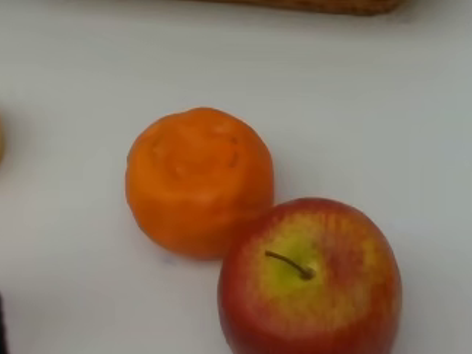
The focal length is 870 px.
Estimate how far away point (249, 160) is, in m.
0.411
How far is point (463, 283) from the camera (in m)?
0.423
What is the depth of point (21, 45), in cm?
53.9
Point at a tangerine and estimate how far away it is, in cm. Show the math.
Pixel: (198, 179)
Edges: (145, 232), (248, 127)
Span in the image = √((248 - 145)² + (232 - 127)²) = 147 px
Real span ≈ 6.9 cm
Depth = focal length · real span / span in the image = 870 · 6.9 / 147 = 40.8 cm
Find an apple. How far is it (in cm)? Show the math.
Pixel: (309, 296)
Edges: (219, 299), (399, 299)
Span in the image = 399 - 219 = 180 px
Real span ≈ 7.3 cm
Depth = focal length · real span / span in the image = 870 · 7.3 / 180 = 35.3 cm
